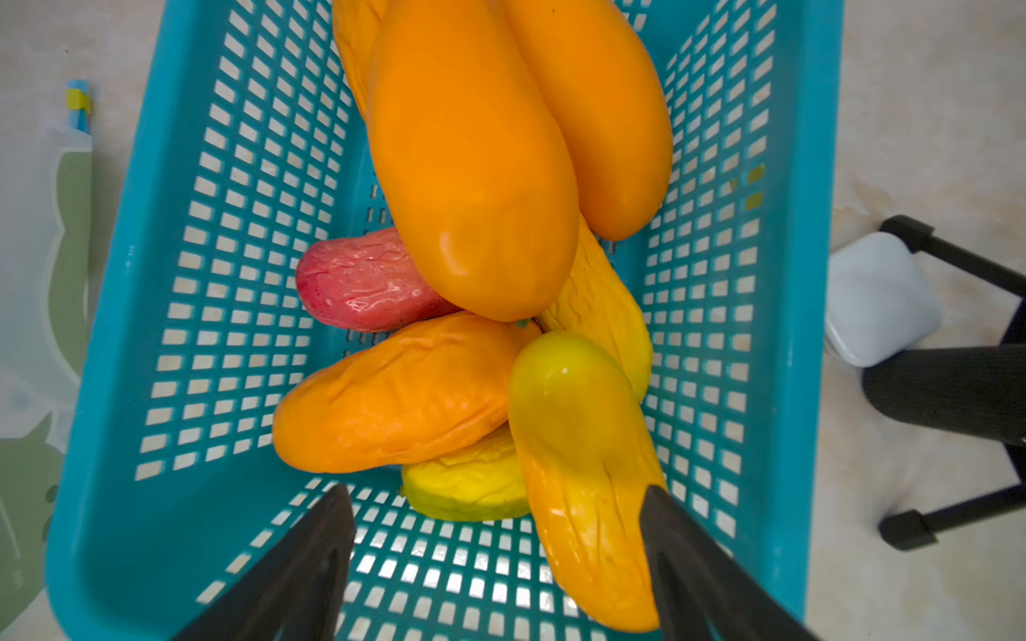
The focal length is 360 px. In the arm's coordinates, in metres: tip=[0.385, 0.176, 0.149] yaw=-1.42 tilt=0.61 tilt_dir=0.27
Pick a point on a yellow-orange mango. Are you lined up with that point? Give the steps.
Yellow-orange mango: at (582, 444)
Going straight down, the gripper lands at: (512, 467)
Offset right in the picture ≈ 0.025 m
Offset up in the picture ≈ 0.010 m
Picture right, in the arm's axes = (cos(yaw), sin(yaw)) = (cos(-1.42), sin(-1.42)) = (0.150, -0.989)
Picture up, in the arm's axes = (-sin(yaw), cos(yaw)) = (0.989, 0.150)
Move = offset right × picture right + offset up × picture up = 0.025 × (0.150, -0.989) + 0.010 × (0.989, 0.150) = (0.014, -0.023) m
Target = tip + move = (0.385, 0.176) + (0.014, -0.023) = (0.399, 0.153) m
Distance to move = √(0.014² + (-0.023)²) = 0.027 m
Lined up (within 0.02 m)? 0.027 ≥ 0.02, so no
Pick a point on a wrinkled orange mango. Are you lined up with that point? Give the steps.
Wrinkled orange mango: at (399, 394)
Going straight down, the gripper lands at: (512, 467)
Offset right in the picture ≈ -0.050 m
Offset up in the picture ≈ 0.024 m
Picture right, in the arm's axes = (cos(yaw), sin(yaw)) = (cos(-1.42), sin(-1.42)) = (0.150, -0.989)
Picture up, in the arm's axes = (-sin(yaw), cos(yaw)) = (0.989, 0.150)
Move = offset right × picture right + offset up × picture up = -0.050 × (0.150, -0.989) + 0.024 × (0.989, 0.150) = (0.016, 0.053) m
Target = tip + move = (0.385, 0.176) + (0.016, 0.053) = (0.401, 0.229) m
Distance to move = √(0.016² + 0.053²) = 0.055 m
Lined up (within 0.02 m)? 0.055 ≥ 0.02, so no
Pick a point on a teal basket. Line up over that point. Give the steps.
Teal basket: at (167, 221)
Going straight down, the gripper lands at: (512, 467)
Offset right in the picture ≈ -0.138 m
Offset up in the picture ≈ 0.087 m
Picture right, in the arm's axes = (cos(yaw), sin(yaw)) = (cos(-1.42), sin(-1.42)) = (0.150, -0.989)
Picture up, in the arm's axes = (-sin(yaw), cos(yaw)) = (0.989, 0.150)
Move = offset right × picture right + offset up × picture up = -0.138 × (0.150, -0.989) + 0.087 × (0.989, 0.150) = (0.065, 0.150) m
Target = tip + move = (0.385, 0.176) + (0.065, 0.150) = (0.450, 0.326) m
Distance to move = √(0.065² + 0.150²) = 0.163 m
Lined up already (within 0.02 m)? 0.163 ≥ 0.02, so no
